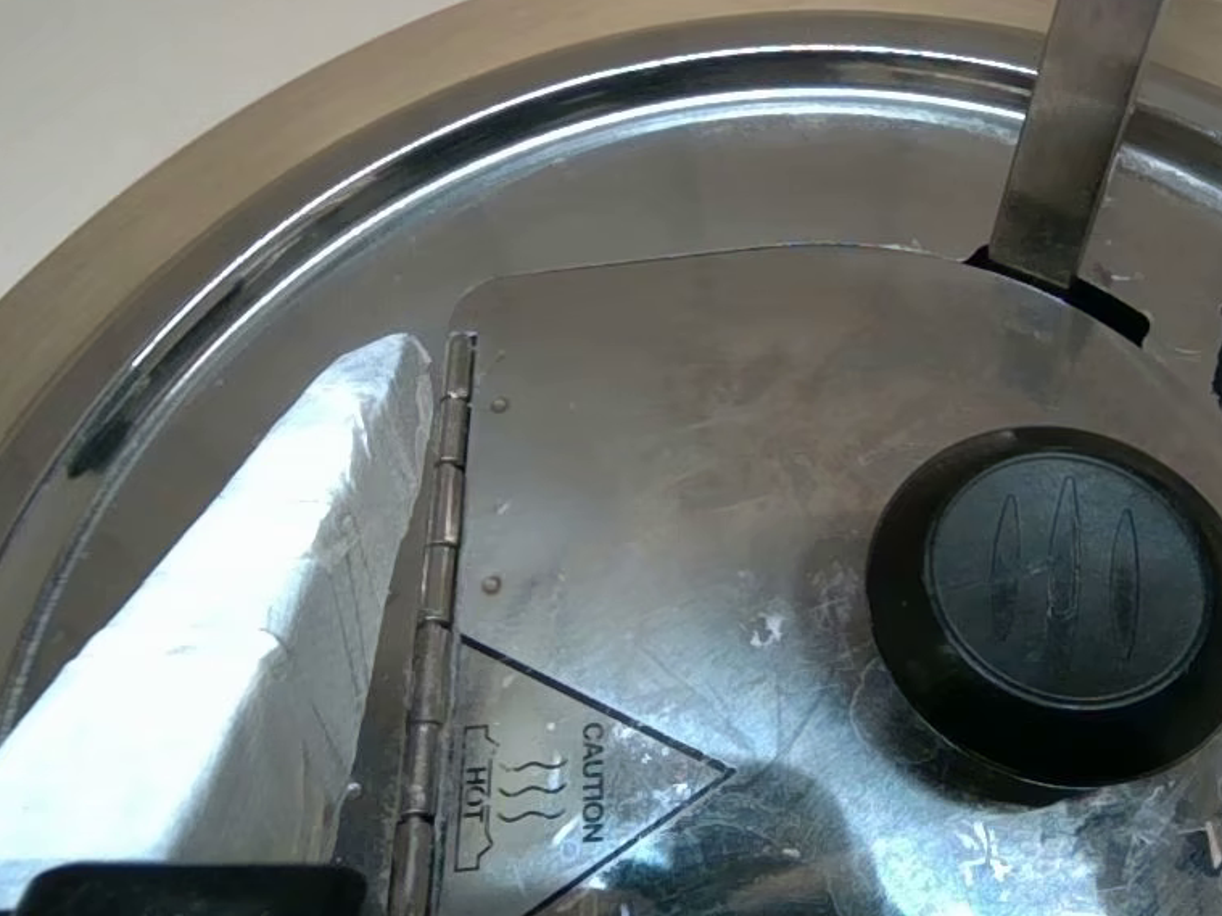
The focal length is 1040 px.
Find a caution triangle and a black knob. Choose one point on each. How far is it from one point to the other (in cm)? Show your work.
Caution triangle: at (577, 781), depth: about 13.6 cm
Black knob: at (1055, 567), depth: about 12.1 cm
Gap in the image plane: about 6.6 cm
Depth gap = 13.6 - 12.1 = 1.5 cm
Total distance = sqrt(gap in the image plane^2 + depth gap^2) = sqrt(6.6^2 + 1.5^2) = 6.8 cm
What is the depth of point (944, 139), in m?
0.188
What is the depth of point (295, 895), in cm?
5.7
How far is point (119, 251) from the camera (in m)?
0.183
